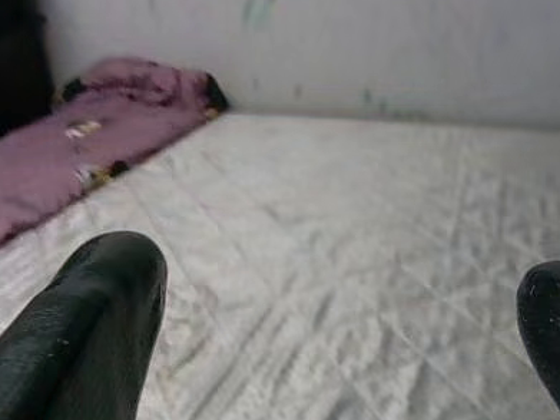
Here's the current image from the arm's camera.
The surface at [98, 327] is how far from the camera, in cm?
7.2 centimetres

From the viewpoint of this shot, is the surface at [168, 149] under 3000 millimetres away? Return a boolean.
true

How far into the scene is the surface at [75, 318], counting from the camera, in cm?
7.1 centimetres

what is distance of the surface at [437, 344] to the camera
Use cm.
67.5 centimetres

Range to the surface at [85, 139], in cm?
137.7 centimetres

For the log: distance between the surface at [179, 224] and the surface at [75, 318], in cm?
95.5 centimetres

